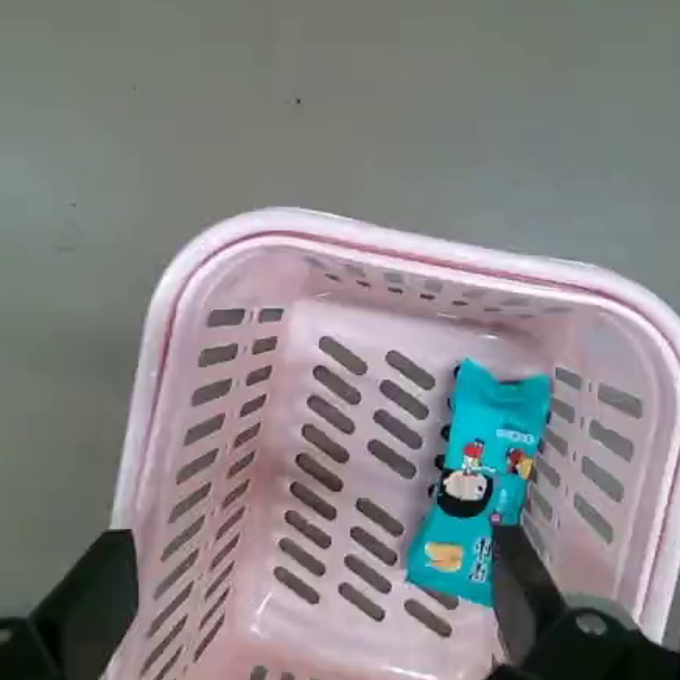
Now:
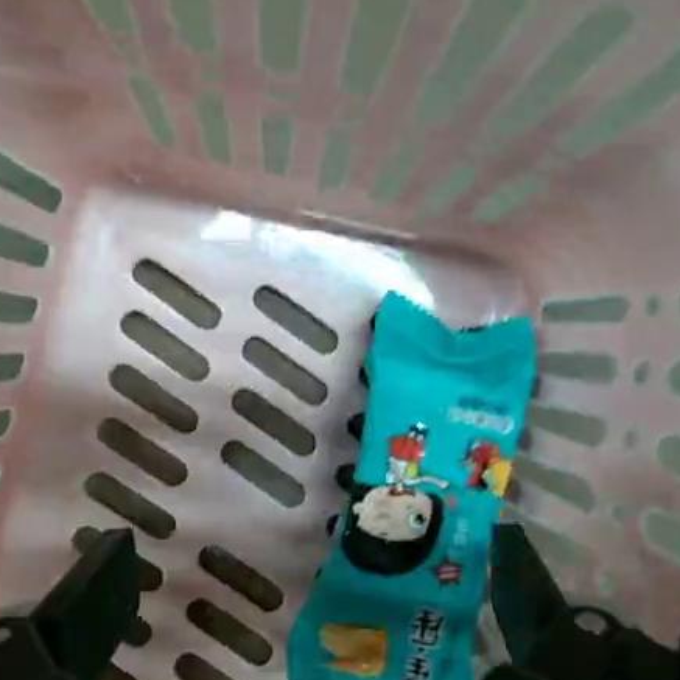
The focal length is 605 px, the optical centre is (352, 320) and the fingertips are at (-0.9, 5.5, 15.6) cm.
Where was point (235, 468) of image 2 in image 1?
[375, 455]
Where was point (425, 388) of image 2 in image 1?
[485, 416]
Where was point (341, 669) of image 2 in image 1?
[436, 567]
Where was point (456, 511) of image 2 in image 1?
[500, 485]
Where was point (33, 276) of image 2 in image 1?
[271, 355]
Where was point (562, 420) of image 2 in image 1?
[554, 439]
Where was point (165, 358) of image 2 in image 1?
[337, 392]
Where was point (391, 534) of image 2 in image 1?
[464, 496]
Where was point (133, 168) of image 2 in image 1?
[320, 290]
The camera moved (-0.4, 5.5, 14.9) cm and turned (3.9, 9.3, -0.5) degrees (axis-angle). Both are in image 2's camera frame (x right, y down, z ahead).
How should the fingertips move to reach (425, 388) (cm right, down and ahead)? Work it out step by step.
Match in image 1: (485, 416)
Lens distortion: small
Corrected for the turn = (485, 416) rotated by (-3.9, -9.3, 0.5) degrees = (385, 457)
Parallax in y = 457 − 388 = 69 px
Pixels from centre = 457 − 320 = 137 px
Depth = (focal length × move down − pixels from centre × move ahead) / parallax = (605 × 5.5 − 137 × 14.9) / 69 = (3327.5 − 2041.3) / 69 = 1286.2 / 69 = 18.6 cm
Right of the camera = (x − centre x) × depth / focal length = (425 − 352) × 18.6 / 605 = 2.2 cm
Down from the camera = (y − centre y) × depth / focal length = (388 − 320) × 18.6 / 605 = 2.1 cm
From the fingertips = (right, down, depth) − fingertips = (2.2, 2.1, 18.6) − (-0.9, 5.5, 15.6) = (3.1, -3.4, 3.0) cm
Between the fingers? no
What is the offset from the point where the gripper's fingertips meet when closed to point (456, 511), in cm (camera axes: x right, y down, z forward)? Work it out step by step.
Match in image 1: (500, 485)
Lens distortion: small
Corrected for the turn = (500, 485) rotated by (-3.9, -9.3, 0.5) degrees = (399, 526)
Parallax in x = 399 − 456 = -57 px
Pixels from centre = 399 − 352 = 47 px
Depth = (focal length × move right − pixels from centre × move ahead) / parallax = (605 × (-0.4) − 47 × 14.9) / (-57) = (-242 − 700.3) / (-57) = -942.3 / (-57) = 16.5 cm
Right of the camera = (x − centre x) × depth / focal length = (456 − 352) × 16.5 / 605 = 2.8 cm
Down from the camera = (y − centre y) × depth / focal length = (511 − 320) × 16.5 / 605 = 5.2 cm
From the fingertips = (right, down, depth) − fingertips = (2.8, 5.2, 16.5) − (-0.9, 5.5, 15.6) = (3.7, -0.3, 0.9) cm
Between the fingers? maybe
